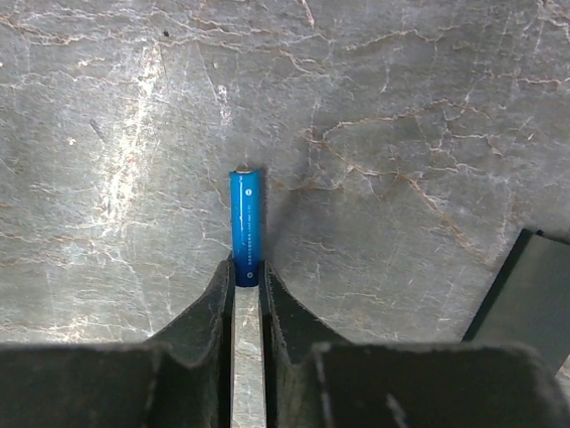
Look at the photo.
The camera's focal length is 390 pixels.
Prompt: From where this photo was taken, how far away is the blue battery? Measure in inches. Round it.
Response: ~6 in.

